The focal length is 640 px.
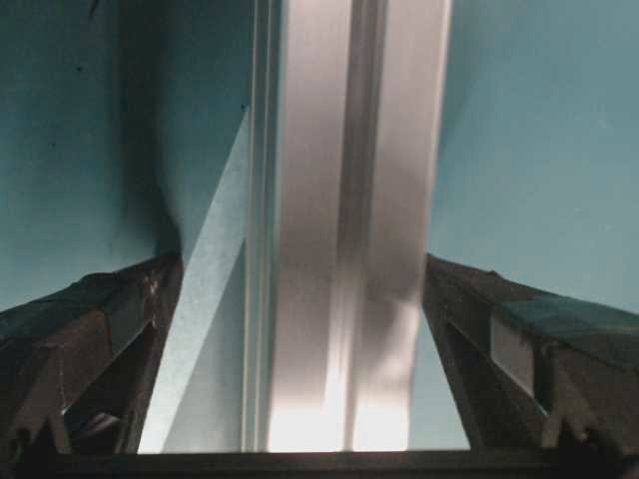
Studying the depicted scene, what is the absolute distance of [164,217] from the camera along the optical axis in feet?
0.55

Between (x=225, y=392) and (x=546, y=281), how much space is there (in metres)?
0.10

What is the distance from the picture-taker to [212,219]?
17.0 centimetres

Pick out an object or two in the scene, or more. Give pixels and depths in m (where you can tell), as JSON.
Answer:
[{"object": "tape strip", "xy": [205, 300], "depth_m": 0.176}, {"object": "rail", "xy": [343, 229]}]

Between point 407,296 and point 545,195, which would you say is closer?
point 407,296

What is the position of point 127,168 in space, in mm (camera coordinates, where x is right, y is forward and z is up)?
(-46, 163, 17)

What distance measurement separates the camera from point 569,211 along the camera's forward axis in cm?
19.0

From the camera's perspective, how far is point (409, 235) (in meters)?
0.12

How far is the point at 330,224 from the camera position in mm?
113

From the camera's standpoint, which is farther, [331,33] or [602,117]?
[602,117]

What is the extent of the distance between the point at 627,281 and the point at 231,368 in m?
0.13

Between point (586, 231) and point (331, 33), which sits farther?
point (586, 231)

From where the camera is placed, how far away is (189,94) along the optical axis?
6.33 inches

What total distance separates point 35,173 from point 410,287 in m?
0.10

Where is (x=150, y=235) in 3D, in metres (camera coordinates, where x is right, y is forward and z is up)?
(-0.042, 0.168, 0.000)

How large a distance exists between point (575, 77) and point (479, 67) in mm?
29

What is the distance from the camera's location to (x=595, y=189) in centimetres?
19.0

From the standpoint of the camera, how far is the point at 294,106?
0.11 meters
